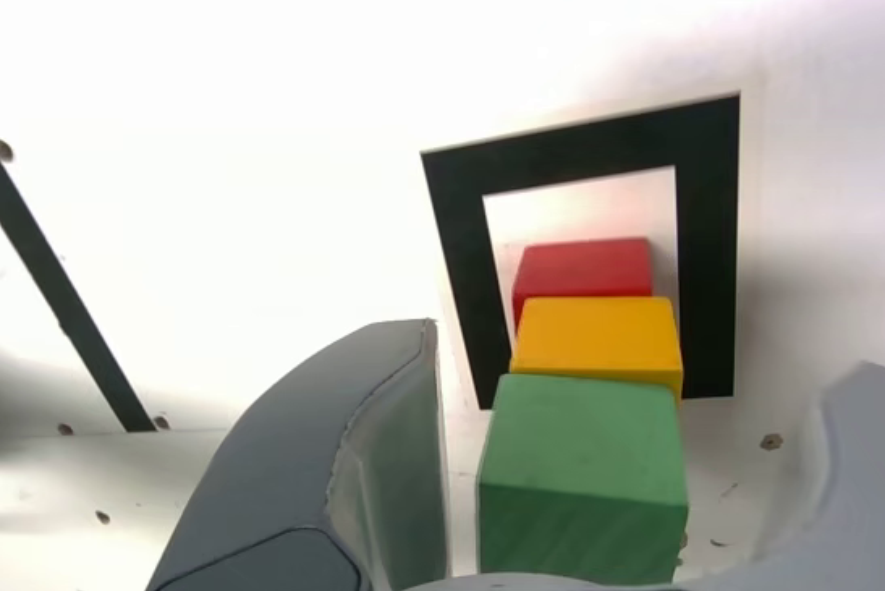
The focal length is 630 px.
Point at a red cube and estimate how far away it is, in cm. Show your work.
Position in the image: (575, 269)
Edges: (513, 289), (649, 256)
Span in pixels = sqrt((649 - 513)^2 + (289 - 256)^2) = 140 px
Actual span: about 4.5 cm
Distance = focal length * actual span / span in pixels = 630 * 4.5 / 140 = 20.2 cm
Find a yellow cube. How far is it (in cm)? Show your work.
Position in the image: (622, 339)
Edges: (522, 324), (678, 350)
Span in pixels = sqrt((678 - 522)^2 + (350 - 324)^2) = 158 px
Actual span: about 4.0 cm
Distance = focal length * actual span / span in pixels = 630 * 4.0 / 158 = 15.9 cm
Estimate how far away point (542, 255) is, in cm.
21.1
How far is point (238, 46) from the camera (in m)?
0.204
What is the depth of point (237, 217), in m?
0.241
